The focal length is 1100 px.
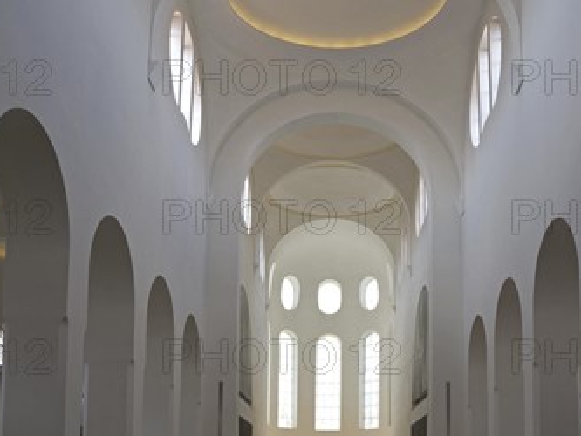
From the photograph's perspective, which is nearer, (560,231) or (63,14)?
(63,14)

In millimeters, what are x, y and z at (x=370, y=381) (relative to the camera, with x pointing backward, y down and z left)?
(-40880, 6118, -3009)

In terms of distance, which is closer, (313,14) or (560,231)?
(560,231)

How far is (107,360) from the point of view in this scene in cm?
1625

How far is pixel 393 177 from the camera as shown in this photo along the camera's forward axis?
30783mm

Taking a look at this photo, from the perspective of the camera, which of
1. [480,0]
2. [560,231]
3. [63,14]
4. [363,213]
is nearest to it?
[63,14]

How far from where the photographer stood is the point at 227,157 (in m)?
24.7

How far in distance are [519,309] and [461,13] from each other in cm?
643

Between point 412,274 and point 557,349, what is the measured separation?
1580 centimetres

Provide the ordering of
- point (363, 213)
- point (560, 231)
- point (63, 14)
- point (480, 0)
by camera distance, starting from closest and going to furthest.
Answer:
point (63, 14) < point (560, 231) < point (480, 0) < point (363, 213)

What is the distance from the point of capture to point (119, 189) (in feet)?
50.4

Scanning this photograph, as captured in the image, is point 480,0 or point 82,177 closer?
point 82,177

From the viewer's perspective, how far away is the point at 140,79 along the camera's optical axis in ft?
55.8

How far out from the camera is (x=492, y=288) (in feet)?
64.9

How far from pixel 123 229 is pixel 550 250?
6.06 m

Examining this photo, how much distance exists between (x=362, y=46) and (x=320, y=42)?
0.93 meters

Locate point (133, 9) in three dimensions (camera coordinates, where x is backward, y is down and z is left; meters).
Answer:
(-16.62, -3.10, 2.34)

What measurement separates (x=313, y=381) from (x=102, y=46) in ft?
91.8

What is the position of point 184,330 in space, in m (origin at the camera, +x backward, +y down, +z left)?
(-21.98, 2.25, 2.13)

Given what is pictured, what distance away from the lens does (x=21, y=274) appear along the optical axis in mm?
12557

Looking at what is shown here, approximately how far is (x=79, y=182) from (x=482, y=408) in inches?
467

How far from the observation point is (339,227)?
39.6 m

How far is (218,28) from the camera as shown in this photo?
22.7 metres
